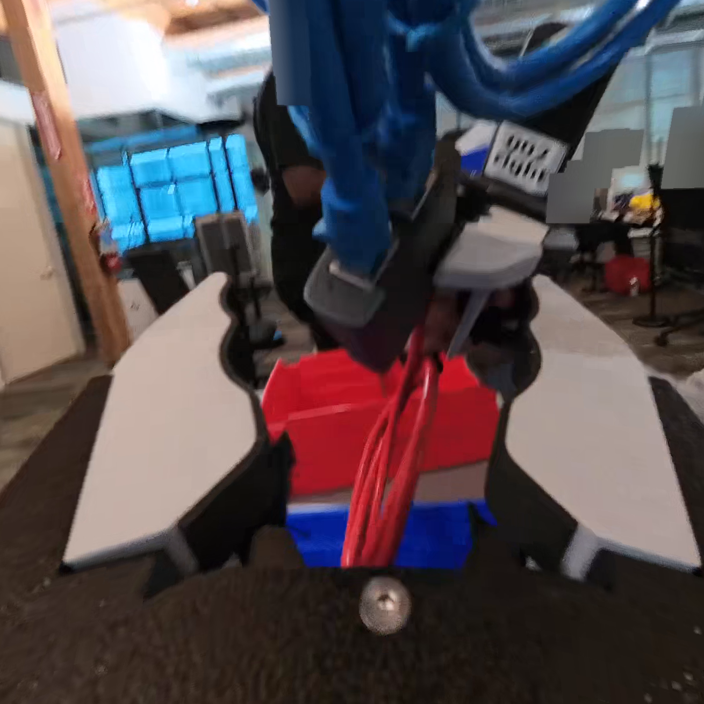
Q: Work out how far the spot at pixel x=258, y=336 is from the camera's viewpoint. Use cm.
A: 235.2 centimeters
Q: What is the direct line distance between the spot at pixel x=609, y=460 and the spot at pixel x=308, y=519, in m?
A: 0.278 meters
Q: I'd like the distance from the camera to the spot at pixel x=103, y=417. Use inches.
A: 3.2 inches
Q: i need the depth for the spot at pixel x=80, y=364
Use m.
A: 4.508 meters
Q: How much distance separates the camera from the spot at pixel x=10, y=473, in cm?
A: 241.9 centimeters
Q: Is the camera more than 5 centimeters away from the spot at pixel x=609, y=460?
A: yep
